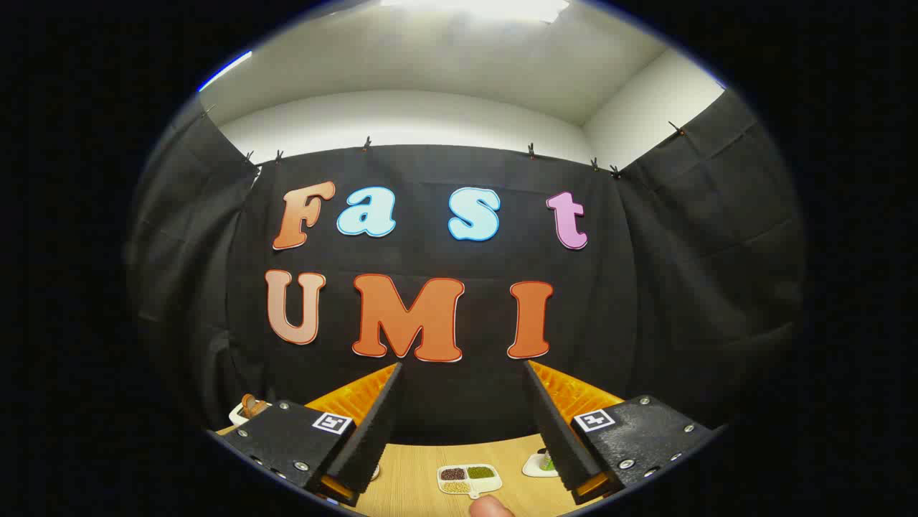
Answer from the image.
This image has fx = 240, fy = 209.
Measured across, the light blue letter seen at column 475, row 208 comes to 0.154 metres.
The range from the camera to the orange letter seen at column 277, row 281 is 0.694 metres.
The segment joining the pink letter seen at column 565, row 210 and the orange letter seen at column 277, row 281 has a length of 1.194 metres.
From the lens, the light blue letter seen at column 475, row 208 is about 0.820 metres away.
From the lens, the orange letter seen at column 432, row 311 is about 0.712 metres away.
